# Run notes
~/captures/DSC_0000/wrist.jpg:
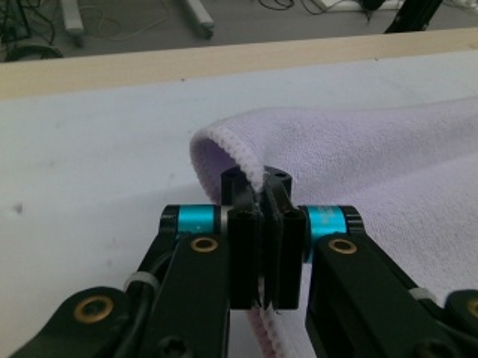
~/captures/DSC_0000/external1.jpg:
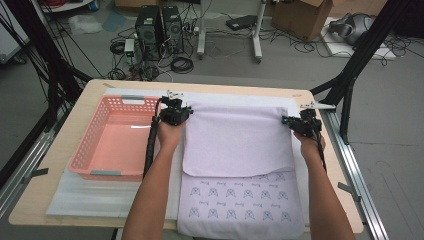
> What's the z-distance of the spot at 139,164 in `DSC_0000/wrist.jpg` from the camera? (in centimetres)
19.3 centimetres
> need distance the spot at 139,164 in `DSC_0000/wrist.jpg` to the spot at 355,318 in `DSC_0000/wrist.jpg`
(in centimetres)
16.3 centimetres
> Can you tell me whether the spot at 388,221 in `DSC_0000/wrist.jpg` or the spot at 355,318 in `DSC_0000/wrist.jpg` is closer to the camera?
The spot at 355,318 in `DSC_0000/wrist.jpg`
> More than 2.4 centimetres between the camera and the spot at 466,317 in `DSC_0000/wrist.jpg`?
Yep
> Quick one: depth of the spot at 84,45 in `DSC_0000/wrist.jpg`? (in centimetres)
130.4 centimetres
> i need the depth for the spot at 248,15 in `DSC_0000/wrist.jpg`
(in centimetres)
172.5 centimetres
